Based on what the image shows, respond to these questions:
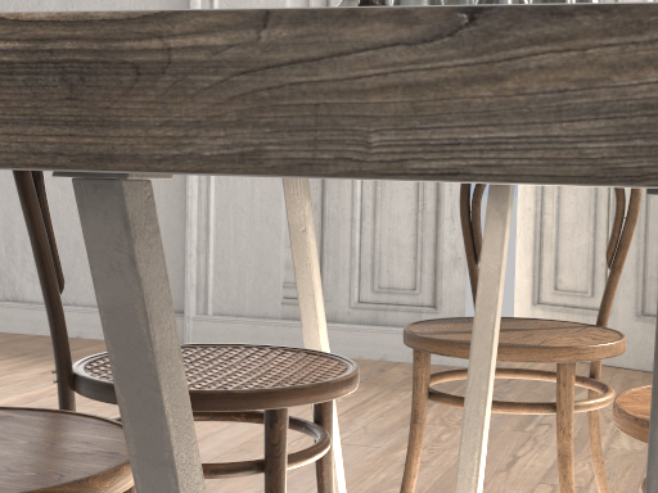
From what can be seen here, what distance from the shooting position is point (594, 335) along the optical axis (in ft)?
7.19

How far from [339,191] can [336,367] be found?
2914 mm

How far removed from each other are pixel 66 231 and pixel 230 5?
1243 millimetres

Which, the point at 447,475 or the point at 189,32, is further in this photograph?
the point at 447,475

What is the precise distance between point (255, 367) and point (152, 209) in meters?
1.04

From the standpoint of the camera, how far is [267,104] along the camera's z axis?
202 millimetres

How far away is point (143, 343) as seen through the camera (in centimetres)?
79

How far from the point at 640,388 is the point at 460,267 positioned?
9.48 feet

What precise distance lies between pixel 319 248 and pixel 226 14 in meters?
4.54

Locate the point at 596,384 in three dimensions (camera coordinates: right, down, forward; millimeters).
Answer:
(546, 282, 2292)

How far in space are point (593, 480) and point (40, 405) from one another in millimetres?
1775

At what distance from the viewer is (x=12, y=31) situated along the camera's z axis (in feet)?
0.72

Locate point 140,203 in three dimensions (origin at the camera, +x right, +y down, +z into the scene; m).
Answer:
(-0.12, -0.03, 0.76)

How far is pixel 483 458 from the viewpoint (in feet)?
5.84

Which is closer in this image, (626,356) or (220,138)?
(220,138)

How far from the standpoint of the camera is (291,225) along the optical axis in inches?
81.3

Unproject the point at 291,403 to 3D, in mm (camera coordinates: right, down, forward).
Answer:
(-52, 220, 1607)

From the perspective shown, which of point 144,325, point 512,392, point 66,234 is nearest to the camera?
point 144,325

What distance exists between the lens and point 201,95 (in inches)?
8.1

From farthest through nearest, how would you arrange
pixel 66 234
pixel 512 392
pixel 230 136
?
pixel 66 234 > pixel 512 392 > pixel 230 136

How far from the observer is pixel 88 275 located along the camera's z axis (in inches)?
200

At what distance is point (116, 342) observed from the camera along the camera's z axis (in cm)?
80

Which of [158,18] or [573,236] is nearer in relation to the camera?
[158,18]
